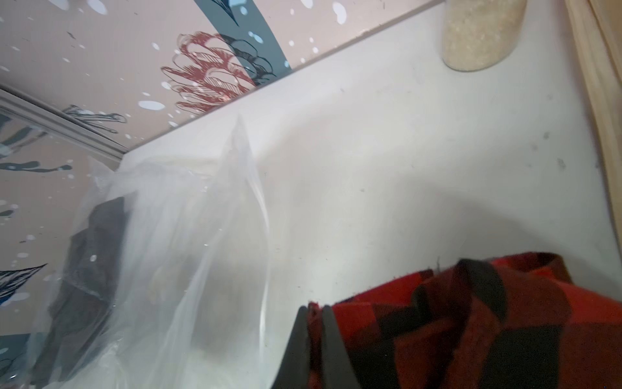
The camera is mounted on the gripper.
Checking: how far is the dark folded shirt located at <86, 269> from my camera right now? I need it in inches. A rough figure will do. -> approximately 17 inches
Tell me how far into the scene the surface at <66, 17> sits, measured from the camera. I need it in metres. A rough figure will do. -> approximately 0.37 metres
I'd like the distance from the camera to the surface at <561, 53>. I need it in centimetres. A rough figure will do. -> approximately 19 centimetres
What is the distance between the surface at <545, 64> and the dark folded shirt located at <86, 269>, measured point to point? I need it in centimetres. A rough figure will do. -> approximately 73 centimetres
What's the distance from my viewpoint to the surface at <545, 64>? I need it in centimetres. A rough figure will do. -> approximately 19 centimetres
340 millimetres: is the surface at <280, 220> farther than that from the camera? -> no
